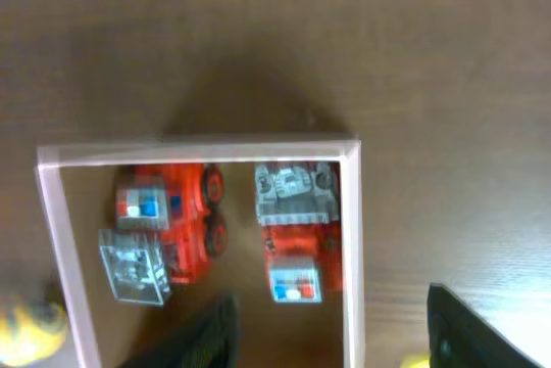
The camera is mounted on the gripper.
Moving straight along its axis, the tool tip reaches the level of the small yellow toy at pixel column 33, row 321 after 15.6 cm.
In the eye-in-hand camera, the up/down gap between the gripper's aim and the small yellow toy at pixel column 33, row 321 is 17.9 cm down.
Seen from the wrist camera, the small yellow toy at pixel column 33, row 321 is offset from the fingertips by 27.8 cm left.
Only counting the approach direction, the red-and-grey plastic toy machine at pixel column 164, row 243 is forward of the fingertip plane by 12.0 cm.
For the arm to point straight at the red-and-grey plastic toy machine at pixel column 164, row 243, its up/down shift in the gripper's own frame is 6.4 cm down.
